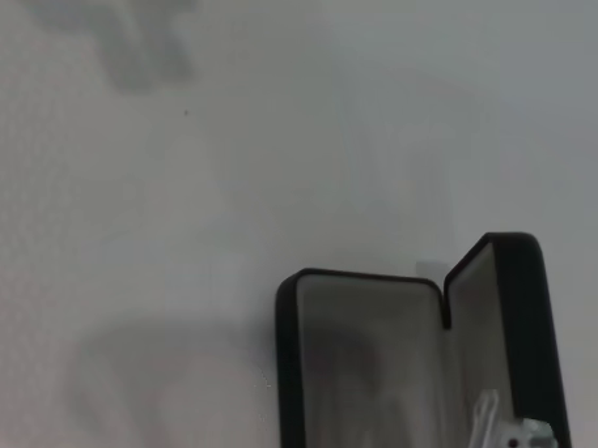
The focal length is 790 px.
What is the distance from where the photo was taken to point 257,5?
324 millimetres

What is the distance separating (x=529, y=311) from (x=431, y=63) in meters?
0.161

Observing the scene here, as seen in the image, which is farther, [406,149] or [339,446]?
[406,149]

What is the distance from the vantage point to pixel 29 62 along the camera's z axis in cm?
27.3

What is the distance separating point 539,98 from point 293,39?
133 millimetres

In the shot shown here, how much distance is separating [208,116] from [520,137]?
6.07 inches

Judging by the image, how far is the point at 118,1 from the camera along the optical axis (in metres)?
0.296

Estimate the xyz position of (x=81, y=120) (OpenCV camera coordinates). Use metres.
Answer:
(-0.073, -0.035, 0.275)

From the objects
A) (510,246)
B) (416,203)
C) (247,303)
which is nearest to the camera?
(510,246)

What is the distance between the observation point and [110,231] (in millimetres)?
267

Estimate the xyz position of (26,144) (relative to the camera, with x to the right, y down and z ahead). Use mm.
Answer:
(-88, -26, 264)

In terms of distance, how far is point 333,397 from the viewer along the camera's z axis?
27.2 cm

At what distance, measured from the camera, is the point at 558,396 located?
0.734 ft

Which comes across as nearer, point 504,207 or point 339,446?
point 339,446

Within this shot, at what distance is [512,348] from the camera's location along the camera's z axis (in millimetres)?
228

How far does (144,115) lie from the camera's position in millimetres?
286

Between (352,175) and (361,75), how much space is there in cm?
4.8

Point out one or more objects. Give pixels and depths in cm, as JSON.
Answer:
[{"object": "case", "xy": [352, 387], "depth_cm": 27.6}]
